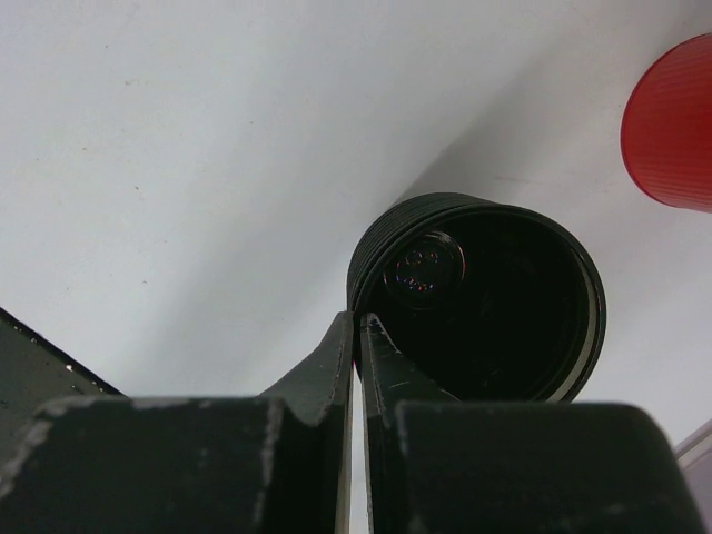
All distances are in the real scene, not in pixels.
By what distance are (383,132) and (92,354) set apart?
261 millimetres

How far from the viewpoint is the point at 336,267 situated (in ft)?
0.98

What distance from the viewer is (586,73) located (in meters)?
0.27

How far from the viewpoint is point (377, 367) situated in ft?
0.31

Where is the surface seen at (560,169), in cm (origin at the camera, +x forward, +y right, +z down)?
(28.3, 13.0, -6.6)

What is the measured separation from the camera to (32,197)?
0.932 feet

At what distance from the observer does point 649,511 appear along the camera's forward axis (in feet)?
0.10

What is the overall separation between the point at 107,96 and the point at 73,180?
0.06m

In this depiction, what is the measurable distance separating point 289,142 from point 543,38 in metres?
0.17

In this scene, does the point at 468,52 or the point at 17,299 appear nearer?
the point at 468,52

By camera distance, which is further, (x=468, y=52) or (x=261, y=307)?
(x=261, y=307)

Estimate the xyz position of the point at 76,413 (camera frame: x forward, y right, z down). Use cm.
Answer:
(3.4, -2.2, 1.1)

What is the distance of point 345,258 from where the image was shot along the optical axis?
0.30m

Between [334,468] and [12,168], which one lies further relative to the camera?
[12,168]

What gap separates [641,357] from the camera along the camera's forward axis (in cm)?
32.2

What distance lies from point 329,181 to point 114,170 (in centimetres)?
14.0

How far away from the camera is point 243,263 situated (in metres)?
0.30

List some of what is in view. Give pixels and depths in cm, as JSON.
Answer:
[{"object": "taller black cup", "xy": [480, 302], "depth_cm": 23.0}, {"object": "red cup", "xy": [672, 122], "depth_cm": 23.3}]
